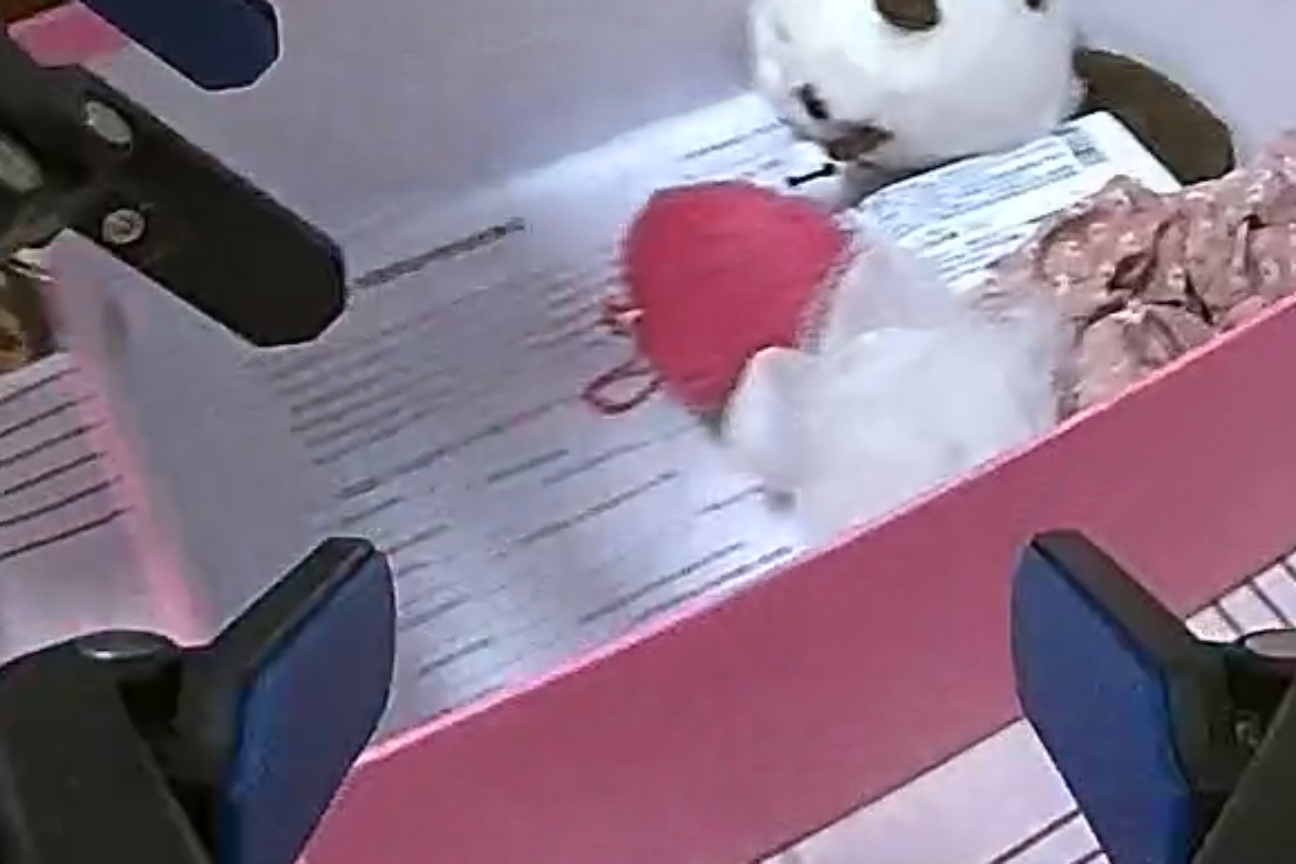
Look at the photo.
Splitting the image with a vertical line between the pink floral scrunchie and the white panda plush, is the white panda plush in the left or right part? Left.
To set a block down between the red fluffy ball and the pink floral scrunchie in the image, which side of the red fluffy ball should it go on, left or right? Right.
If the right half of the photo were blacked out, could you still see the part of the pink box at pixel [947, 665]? No.
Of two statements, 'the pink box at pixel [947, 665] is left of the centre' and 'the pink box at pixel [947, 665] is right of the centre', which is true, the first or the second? The second.
